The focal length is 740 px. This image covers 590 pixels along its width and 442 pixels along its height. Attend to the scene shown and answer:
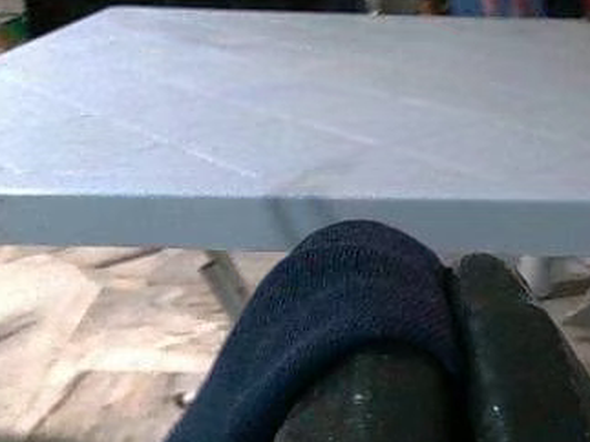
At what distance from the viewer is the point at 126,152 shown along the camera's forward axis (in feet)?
1.68

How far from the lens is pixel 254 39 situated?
85.4 centimetres

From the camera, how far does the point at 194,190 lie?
452mm

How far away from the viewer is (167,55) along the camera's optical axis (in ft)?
2.65

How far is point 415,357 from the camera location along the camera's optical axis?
0.07 metres

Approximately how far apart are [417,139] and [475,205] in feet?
0.34

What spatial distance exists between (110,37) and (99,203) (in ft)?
1.51

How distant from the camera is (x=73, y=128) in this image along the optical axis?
0.56 meters

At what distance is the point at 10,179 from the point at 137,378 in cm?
95.0

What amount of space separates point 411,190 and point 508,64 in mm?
369

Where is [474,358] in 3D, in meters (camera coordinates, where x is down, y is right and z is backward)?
(0.013, 0.017, -0.068)

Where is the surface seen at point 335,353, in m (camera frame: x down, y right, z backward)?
(0.012, 0.004, -0.067)

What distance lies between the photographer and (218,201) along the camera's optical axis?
17.66 inches

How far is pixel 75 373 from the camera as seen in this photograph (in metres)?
1.39

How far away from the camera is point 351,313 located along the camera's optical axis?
6.9 cm

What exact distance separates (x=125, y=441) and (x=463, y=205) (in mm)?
948

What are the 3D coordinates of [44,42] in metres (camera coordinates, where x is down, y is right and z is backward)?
(-0.192, -0.269, -0.847)
